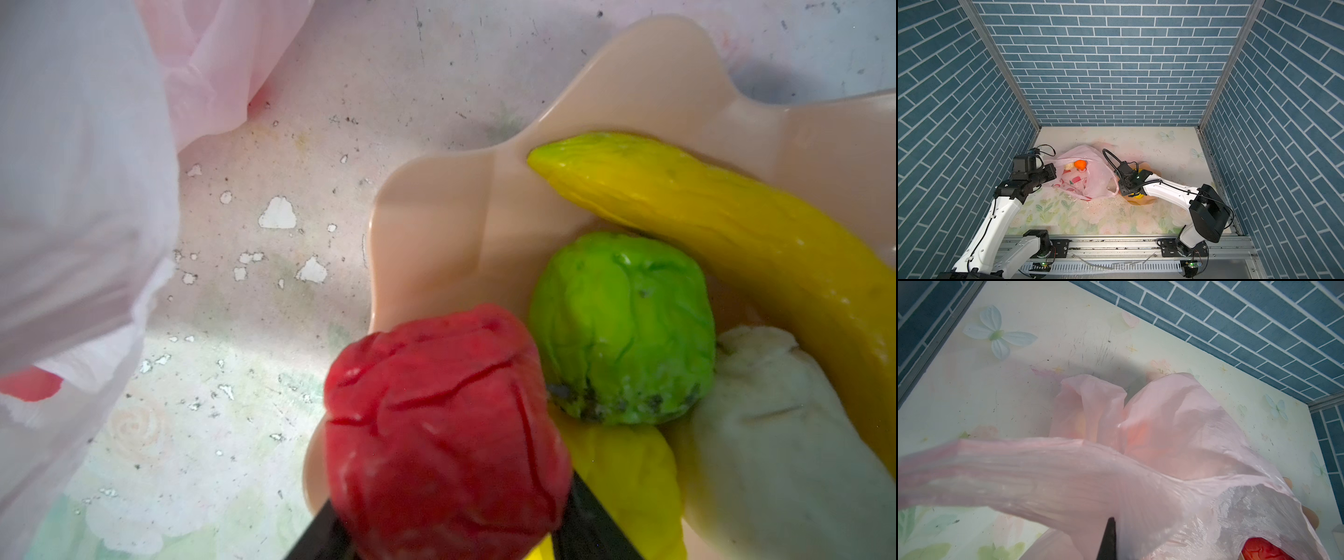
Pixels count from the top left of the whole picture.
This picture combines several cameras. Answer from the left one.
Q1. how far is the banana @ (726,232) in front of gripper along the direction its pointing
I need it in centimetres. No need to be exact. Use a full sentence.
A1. The banana @ (726,232) lies ahead of the gripper tips, along the gripper axis, by 4 cm.

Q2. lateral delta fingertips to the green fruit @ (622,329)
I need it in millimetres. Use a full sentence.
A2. To be in line with the green fruit @ (622,329), the fingertips should slide 51 mm to the right.

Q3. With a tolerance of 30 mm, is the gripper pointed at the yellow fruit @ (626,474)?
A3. Nope

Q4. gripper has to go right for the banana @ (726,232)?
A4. Yep

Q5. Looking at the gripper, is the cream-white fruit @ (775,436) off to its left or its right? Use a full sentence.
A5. For alignment with the cream-white fruit @ (775,436), the direction of travel is right.

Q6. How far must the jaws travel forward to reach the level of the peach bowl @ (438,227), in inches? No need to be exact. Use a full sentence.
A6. In the pointing direction, the distance still to close between the jaws and the peach bowl @ (438,227) is 2 in.

